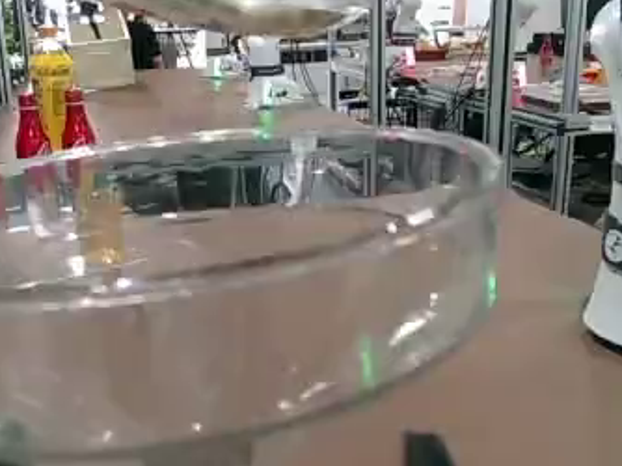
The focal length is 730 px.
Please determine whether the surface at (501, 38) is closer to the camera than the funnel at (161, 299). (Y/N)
N
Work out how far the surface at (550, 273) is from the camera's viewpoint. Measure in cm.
Roughly 106.3 centimeters.
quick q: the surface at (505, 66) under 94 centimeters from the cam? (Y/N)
N
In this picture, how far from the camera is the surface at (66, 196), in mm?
The surface at (66, 196) sits about 186 millimeters away.
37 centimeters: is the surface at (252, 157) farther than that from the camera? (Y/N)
N
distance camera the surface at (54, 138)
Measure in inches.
42.0 inches from the camera.
